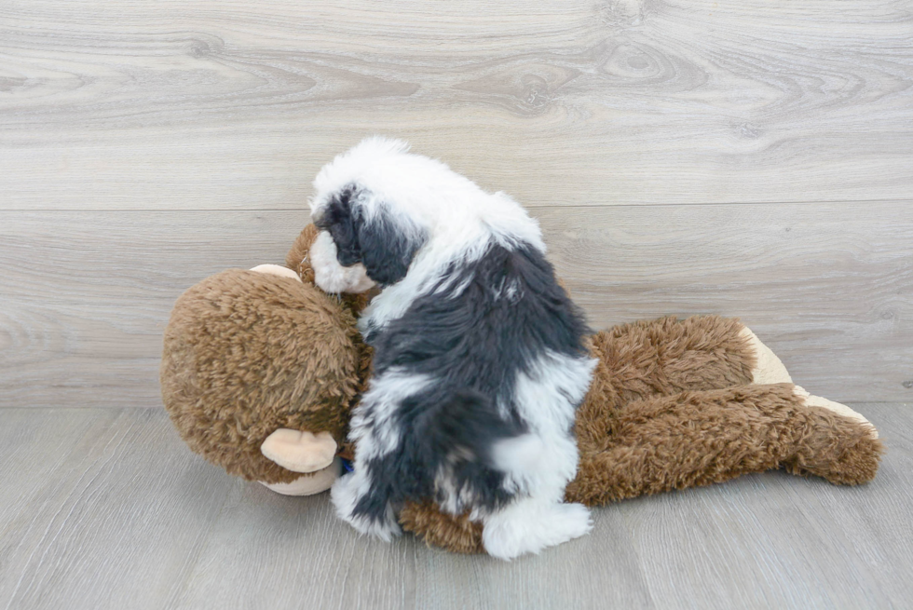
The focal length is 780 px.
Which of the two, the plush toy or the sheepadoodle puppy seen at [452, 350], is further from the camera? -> The plush toy.
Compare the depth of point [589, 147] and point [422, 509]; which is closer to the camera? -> Point [422, 509].
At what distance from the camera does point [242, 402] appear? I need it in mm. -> 634 mm.
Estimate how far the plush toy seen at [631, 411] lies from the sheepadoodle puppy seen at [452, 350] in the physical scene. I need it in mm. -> 223 mm.
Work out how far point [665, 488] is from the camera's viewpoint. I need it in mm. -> 700 mm.
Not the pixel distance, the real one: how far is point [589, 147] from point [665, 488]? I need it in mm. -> 338 mm.
